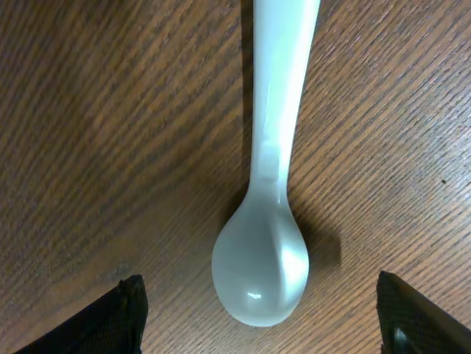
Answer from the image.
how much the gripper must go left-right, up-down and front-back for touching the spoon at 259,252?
right 2 mm, up 4 mm and forward 14 mm
